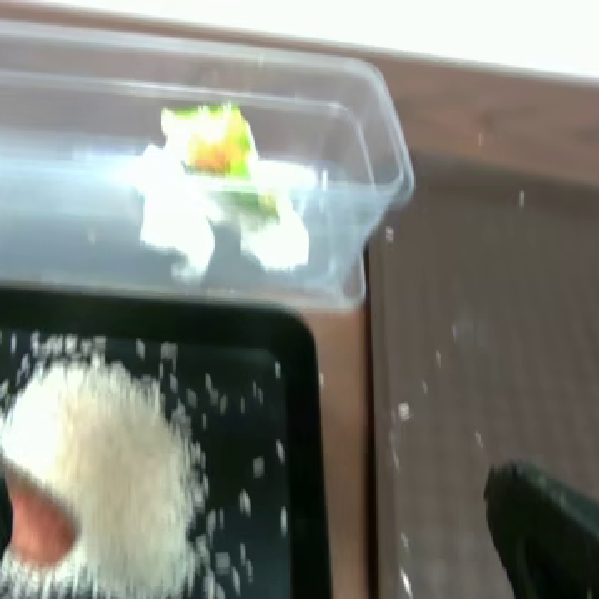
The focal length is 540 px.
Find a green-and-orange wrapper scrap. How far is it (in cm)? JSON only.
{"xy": [207, 137], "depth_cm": 37.3}
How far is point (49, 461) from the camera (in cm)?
28.9
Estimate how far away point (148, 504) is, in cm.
28.2
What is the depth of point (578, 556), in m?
0.072
